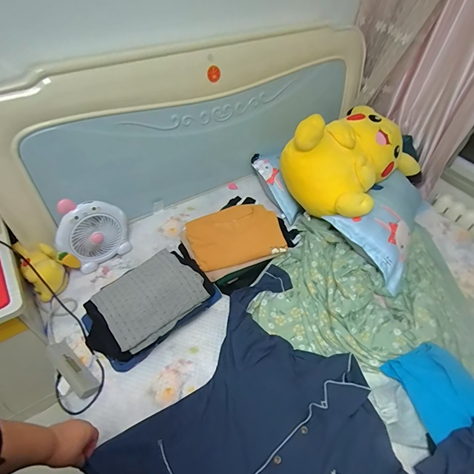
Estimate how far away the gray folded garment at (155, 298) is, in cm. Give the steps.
Opposite edges: (89, 343), (201, 270)
Actual size ≈ 45.8 cm
Size in the image = √((201 - 89)² + (343 - 270)²) = 134 px
Focal length ≈ 310 px
Distance from the camera = focal length · actual size / size in the image = 310 · 45.8 / 134 = 106.0 cm
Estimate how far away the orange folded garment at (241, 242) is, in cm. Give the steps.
Opposite edges: (191, 250), (278, 222)
Actual size ≈ 38.3 cm
Size in the image = √((278 - 191)² + (250 - 222)²) = 91 px
Distance from the camera = focal length · actual size / size in the image = 310 · 38.3 / 91 = 130.5 cm
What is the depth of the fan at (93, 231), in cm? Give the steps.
Opposite edges: (54, 242), (130, 243)
Actual size ≈ 29.7 cm
Size in the image = √((130 - 54)² + (243 - 242)²) = 76 px
Distance from the camera = focal length · actual size / size in the image = 310 · 29.7 / 76 = 121.1 cm
